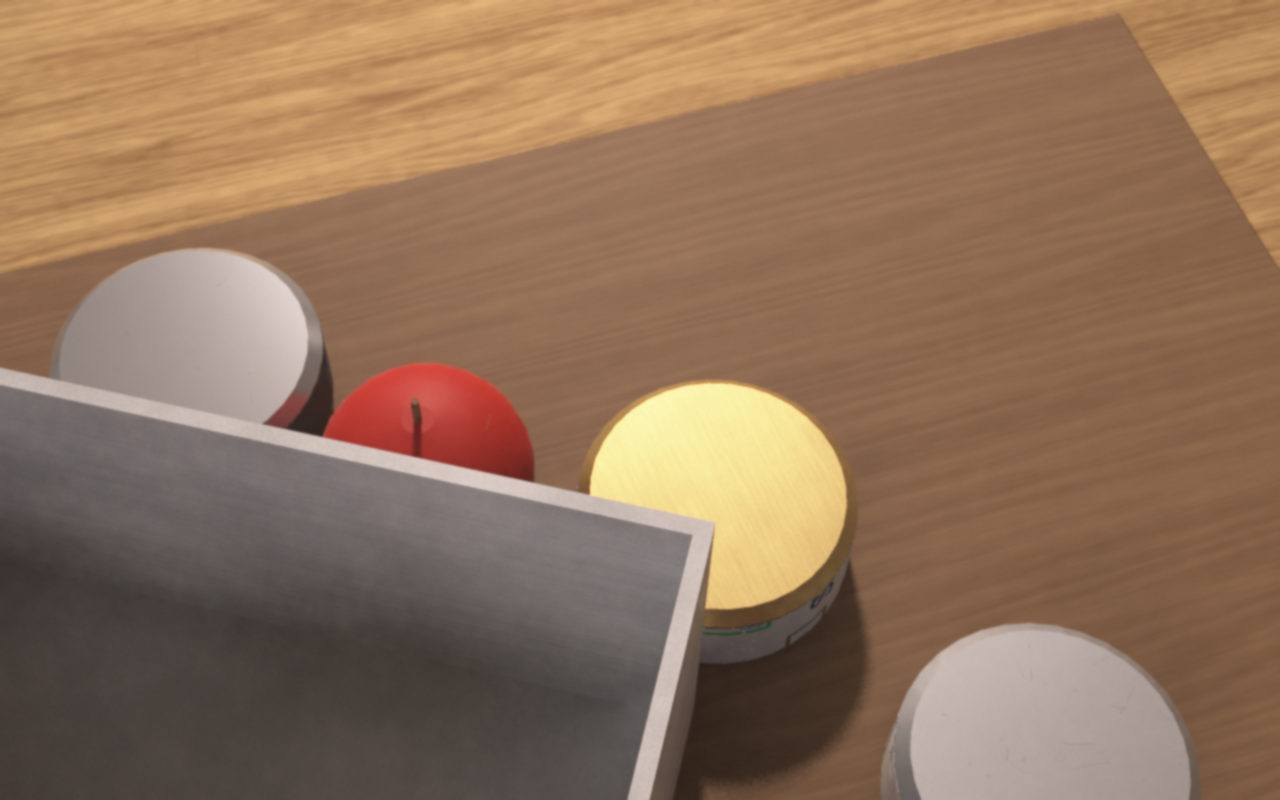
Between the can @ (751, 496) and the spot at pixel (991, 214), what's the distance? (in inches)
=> approximately 6.6 inches
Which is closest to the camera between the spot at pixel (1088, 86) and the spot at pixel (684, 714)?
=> the spot at pixel (684, 714)
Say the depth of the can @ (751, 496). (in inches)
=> approximately 20.5 inches
